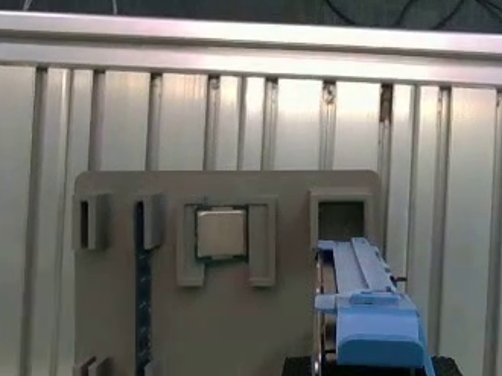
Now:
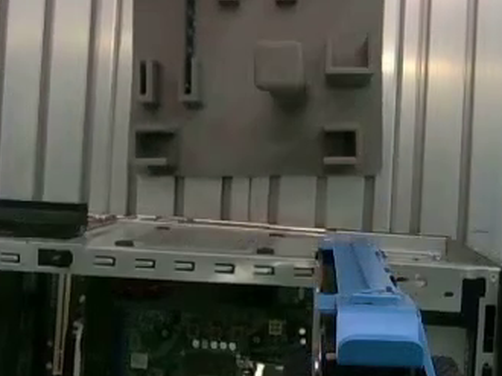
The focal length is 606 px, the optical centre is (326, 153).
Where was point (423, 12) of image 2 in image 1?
[434, 287]
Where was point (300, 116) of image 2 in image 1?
out of view
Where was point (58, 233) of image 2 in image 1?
out of view
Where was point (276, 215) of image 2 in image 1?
out of view
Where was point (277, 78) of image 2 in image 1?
out of view
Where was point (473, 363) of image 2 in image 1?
out of view
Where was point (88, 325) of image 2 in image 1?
out of view
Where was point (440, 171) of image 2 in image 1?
out of view
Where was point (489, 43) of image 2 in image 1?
out of view
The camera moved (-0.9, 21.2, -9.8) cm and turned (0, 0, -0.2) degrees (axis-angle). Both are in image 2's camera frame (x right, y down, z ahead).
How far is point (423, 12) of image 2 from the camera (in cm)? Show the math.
In image 1: (434, 287)
Lens distortion: small
Corrected for the turn = (434, 287) rotated by (0, 0, 0.2) degrees = (434, 287)
Disparity in y = 287 - 12 = 275 px
Pixels from centre = 287 - 153 = 134 px
Depth = (focal length × move down - pixels from centre × move ahead) / disparity = (606 × 21.2 - 134 × (-9.8)) / 275 = (12847.2 - (-1313.2)) / 275 = 14160.4 / 275 = 51.5 cm
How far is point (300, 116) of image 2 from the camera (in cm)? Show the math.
In image 1: out of view, so can't triangulate
Depth by eye ≈ 50.2 cm
